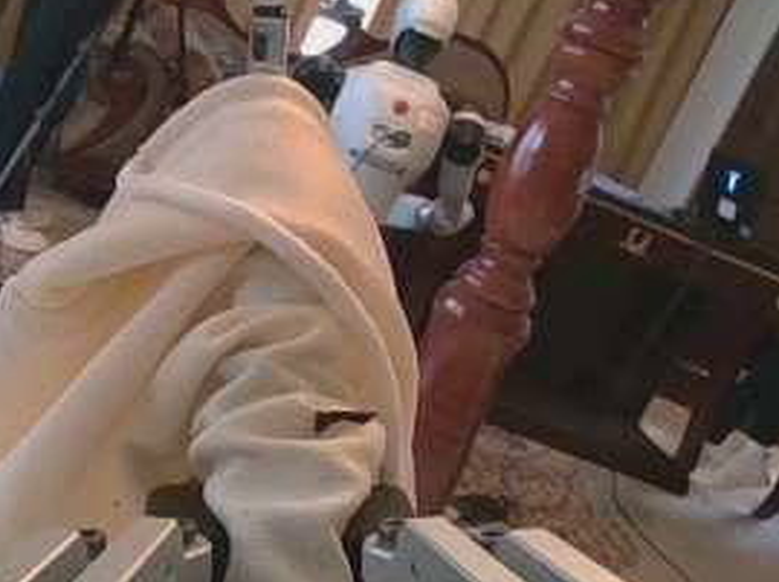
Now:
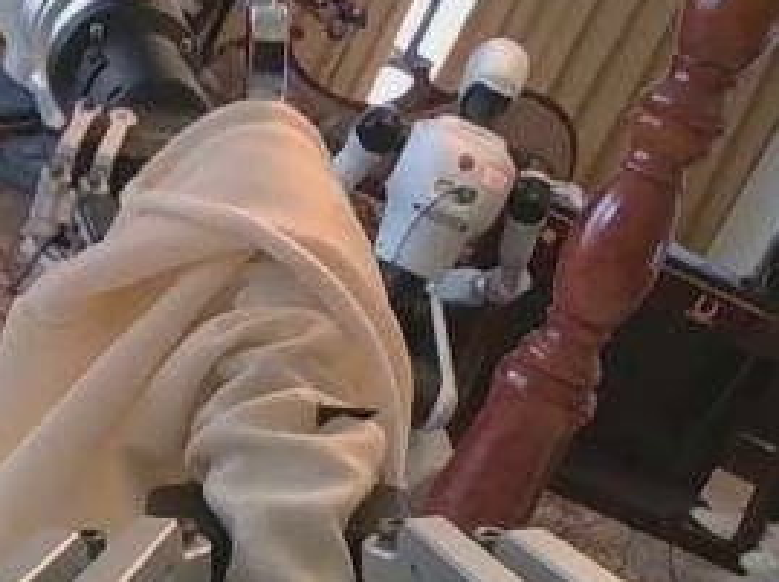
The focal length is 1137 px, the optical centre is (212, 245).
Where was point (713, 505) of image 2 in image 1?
[652, 430]
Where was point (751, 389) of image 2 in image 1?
[684, 316]
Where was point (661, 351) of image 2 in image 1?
[597, 284]
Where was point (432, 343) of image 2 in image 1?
hidden
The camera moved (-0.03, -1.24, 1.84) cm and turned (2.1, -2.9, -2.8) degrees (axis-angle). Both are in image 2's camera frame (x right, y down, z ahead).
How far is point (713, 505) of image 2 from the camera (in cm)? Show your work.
In image 1: (652, 430)
Lens distortion: small
With the camera's turn undone = (652, 430) rotated by (-2.1, 2.9, 2.8) degrees = (712, 501)
Shift in y = 501 - 505 = -4 px, too small to triangulate
Depth: about 369.0 cm
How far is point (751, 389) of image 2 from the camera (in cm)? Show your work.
In image 1: (684, 316)
Lens distortion: small
With the camera's turn undone = (684, 316) rotated by (-2.1, 2.9, 2.8) degrees = (749, 385)
Shift in y = 385 - 389 = -4 px, too small to triangulate
Depth: about 341.4 cm
